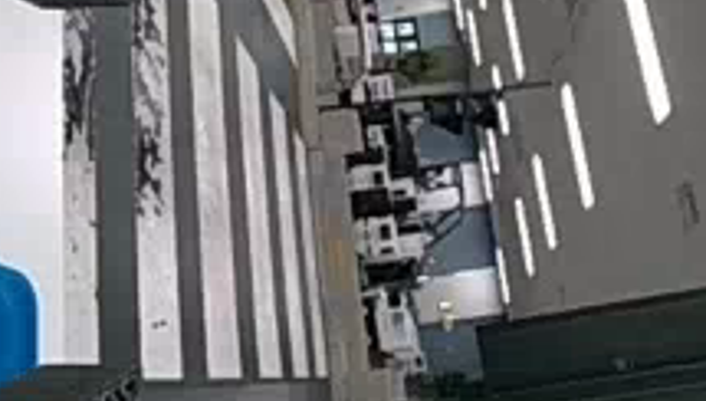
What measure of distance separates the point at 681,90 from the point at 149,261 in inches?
125.23

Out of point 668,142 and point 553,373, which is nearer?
point 553,373

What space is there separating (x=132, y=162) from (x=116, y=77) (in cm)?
32.9

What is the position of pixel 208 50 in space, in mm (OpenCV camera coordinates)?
(-803, -840, 4021)

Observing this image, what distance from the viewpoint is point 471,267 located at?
33.915 feet

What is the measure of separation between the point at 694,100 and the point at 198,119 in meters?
2.770

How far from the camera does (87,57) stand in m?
2.506

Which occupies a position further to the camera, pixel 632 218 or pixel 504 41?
pixel 504 41

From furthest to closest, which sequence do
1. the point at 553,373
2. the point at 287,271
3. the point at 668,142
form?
the point at 287,271 → the point at 668,142 → the point at 553,373

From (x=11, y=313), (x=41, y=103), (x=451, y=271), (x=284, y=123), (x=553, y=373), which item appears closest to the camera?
(x=11, y=313)

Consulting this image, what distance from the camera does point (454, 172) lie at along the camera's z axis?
1016.6cm

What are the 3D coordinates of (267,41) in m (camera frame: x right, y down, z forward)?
(-0.679, -1.287, 5.757)

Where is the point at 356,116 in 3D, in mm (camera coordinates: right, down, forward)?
(44, -870, 7374)

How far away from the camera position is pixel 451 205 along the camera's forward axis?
10.243m

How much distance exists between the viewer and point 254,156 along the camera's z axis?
187.04 inches

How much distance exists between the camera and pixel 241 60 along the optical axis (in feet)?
15.691

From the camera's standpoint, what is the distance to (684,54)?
4029 millimetres

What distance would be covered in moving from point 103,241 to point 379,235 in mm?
7440

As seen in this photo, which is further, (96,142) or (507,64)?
(507,64)

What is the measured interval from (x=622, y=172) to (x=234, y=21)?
10.375ft

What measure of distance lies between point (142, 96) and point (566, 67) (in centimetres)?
479.7

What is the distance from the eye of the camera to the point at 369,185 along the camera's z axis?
31.477 ft

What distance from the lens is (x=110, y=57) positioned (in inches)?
106.03
